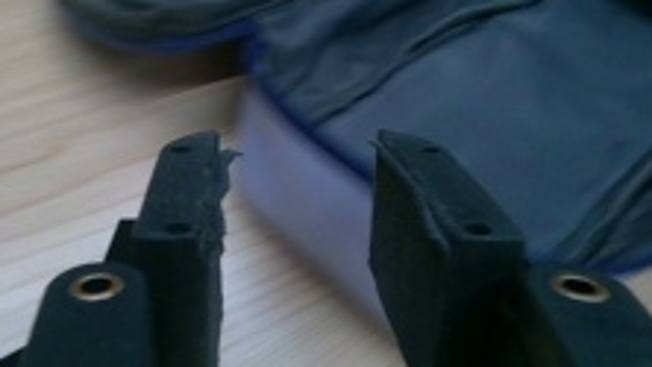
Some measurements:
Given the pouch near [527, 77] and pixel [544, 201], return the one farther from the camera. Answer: The pouch near [527, 77].
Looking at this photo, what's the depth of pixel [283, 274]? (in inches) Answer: ~7.3 in.
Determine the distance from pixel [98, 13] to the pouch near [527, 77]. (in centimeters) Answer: ~16.3 cm.
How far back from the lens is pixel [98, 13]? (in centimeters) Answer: ~21.2 cm.
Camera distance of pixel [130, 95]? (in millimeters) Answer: ~216 mm.
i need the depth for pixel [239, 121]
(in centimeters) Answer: ~22.0 cm.
